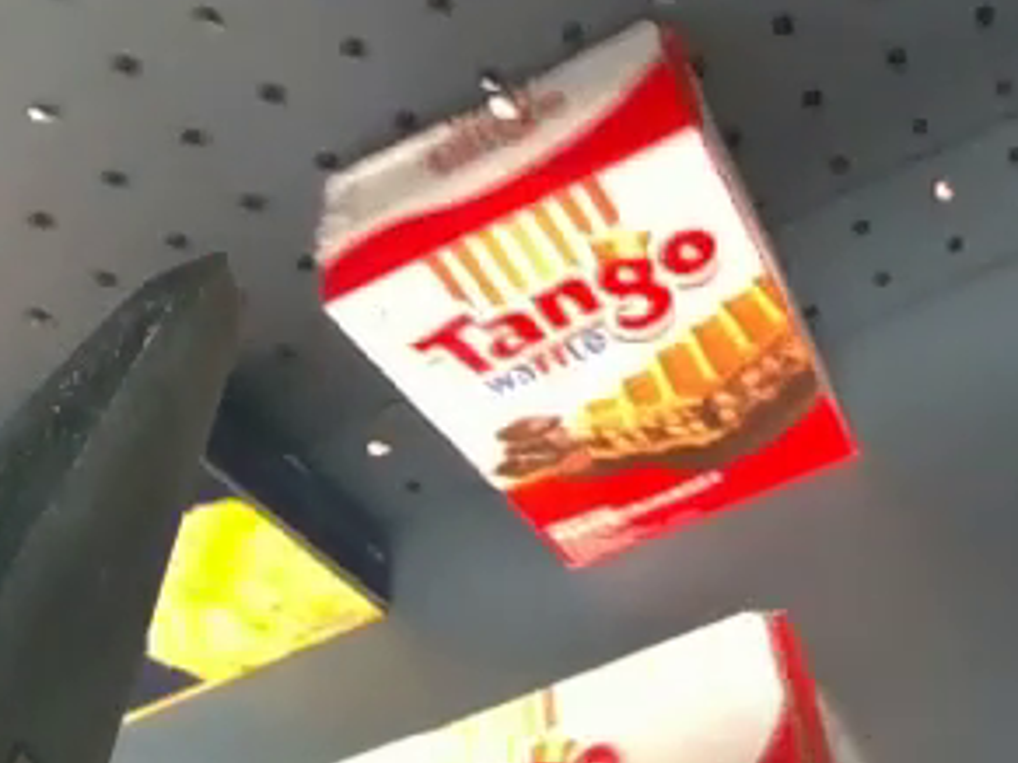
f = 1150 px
- Would you mind estimating how wide the cracker box at (557, 292) is, in mm? Roughly is fine.
- roughly 99 mm
